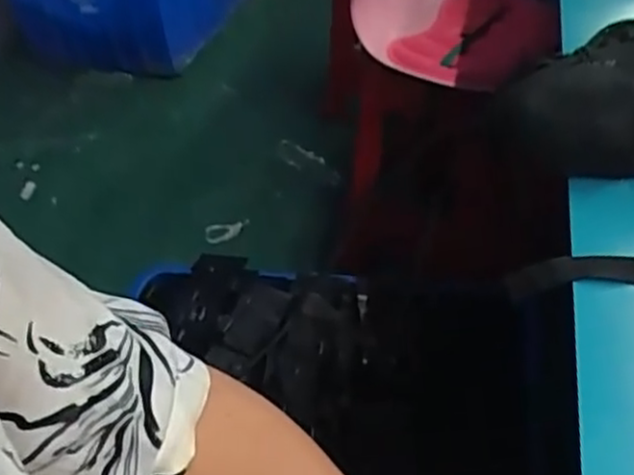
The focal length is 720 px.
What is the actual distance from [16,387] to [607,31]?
502 mm

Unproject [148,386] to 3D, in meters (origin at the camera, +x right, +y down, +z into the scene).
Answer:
(-0.065, 0.058, 0.294)

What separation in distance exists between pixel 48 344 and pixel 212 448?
91 mm

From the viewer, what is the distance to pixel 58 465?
0.273 metres

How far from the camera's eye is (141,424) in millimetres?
285

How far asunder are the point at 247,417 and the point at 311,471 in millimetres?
42

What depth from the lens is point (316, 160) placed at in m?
1.843

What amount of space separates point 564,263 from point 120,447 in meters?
0.297

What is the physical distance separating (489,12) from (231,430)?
108.9 centimetres

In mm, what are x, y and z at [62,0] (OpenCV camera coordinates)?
(-622, -588, 1888)

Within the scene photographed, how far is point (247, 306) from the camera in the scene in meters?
0.948

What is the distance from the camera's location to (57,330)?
26.5cm

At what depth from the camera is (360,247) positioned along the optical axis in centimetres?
156.7

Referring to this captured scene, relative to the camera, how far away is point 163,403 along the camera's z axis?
29.7 cm

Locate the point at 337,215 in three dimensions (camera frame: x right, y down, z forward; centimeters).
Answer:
(4.9, -4.9, 163.5)

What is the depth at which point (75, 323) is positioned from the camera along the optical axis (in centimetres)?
27.3

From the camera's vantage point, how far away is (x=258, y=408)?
339 mm
